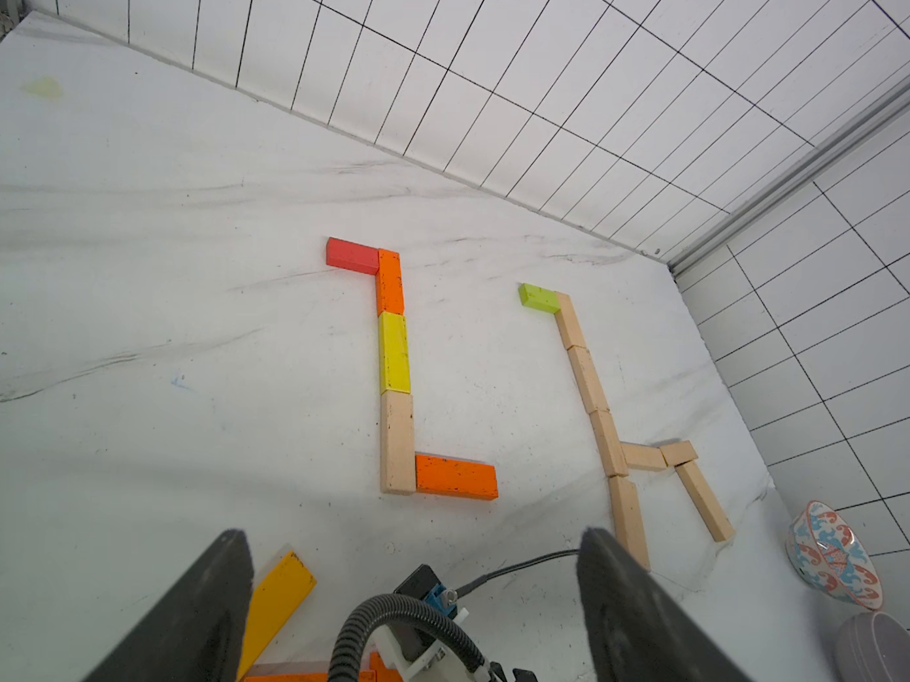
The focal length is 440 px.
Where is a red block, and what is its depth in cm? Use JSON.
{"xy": [345, 255], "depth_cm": 50.2}
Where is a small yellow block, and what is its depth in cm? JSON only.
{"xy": [280, 595], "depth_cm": 30.5}
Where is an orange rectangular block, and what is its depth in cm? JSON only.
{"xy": [445, 475], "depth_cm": 41.7}
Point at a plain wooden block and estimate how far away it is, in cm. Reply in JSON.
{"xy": [720, 527], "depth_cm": 55.6}
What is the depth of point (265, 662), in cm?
29.5
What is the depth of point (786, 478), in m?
0.733
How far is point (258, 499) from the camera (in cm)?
34.4
